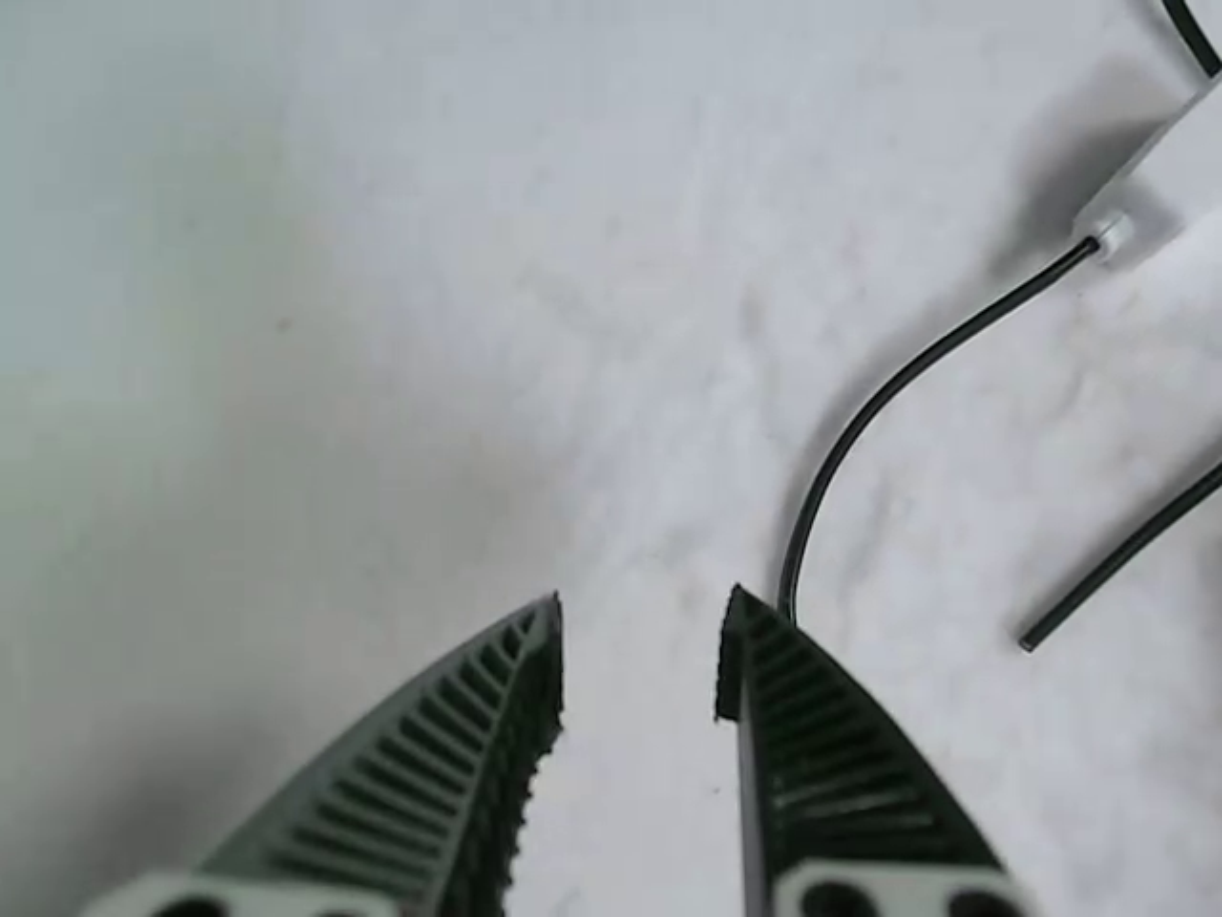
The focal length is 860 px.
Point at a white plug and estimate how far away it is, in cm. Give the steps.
Location: (1169, 186)
Edges: (1138, 151), (1202, 215)
Apparent span = √((1202 - 1138)² + (215 - 151)²) = 91 px
Physical span ≈ 1.8 cm
Distance from the camera = focal length × physical span / apparent span = 860 × 1.8 / 91 = 17.0 cm
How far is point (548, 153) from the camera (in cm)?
21.1
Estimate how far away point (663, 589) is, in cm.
18.6
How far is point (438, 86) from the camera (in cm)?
21.6
